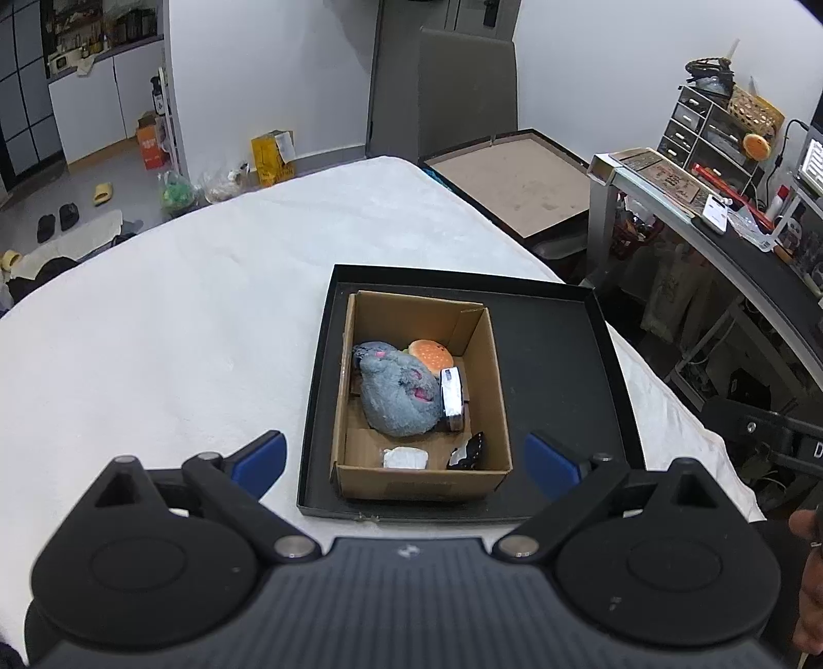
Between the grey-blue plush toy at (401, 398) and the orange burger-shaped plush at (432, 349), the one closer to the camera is the grey-blue plush toy.
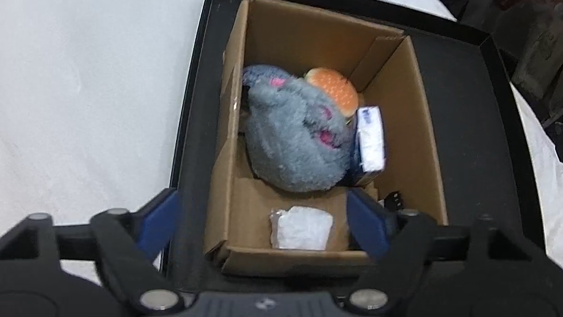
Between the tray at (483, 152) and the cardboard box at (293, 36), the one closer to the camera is the cardboard box.
